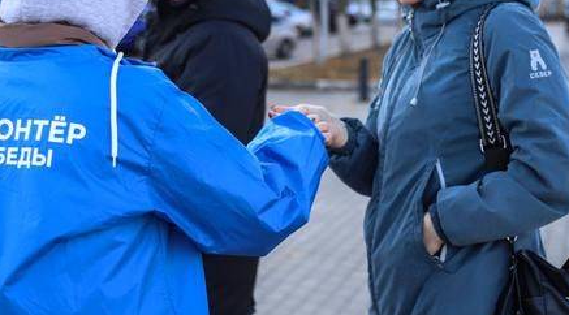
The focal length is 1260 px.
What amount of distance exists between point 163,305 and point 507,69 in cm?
90

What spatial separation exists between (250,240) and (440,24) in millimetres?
769

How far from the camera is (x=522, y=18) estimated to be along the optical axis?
2729 mm

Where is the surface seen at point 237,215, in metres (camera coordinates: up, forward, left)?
(-0.11, 2.33, 0.09)

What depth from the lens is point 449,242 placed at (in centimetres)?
273

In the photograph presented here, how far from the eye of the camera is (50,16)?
7.72 feet

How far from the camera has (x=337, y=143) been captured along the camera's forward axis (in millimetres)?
2934

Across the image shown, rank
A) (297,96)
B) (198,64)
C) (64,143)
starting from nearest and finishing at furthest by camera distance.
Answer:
(64,143)
(198,64)
(297,96)

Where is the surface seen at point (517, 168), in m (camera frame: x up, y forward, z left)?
(-0.02, 2.65, -0.49)

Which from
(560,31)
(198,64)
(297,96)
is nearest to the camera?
(198,64)

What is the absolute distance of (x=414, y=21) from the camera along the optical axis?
9.65ft

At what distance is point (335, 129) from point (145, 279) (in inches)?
30.1

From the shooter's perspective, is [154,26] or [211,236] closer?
[211,236]

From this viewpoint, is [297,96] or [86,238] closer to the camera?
[86,238]

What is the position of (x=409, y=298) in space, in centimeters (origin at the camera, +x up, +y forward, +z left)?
(-32, 286, -28)

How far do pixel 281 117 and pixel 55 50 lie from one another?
572 millimetres

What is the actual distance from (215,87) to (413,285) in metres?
1.37

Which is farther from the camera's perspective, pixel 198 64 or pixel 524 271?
pixel 198 64

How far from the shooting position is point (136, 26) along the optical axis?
151 inches

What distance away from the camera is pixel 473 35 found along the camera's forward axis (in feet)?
9.00

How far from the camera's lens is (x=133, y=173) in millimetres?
2265

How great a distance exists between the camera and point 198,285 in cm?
244

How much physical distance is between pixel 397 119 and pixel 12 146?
0.96m
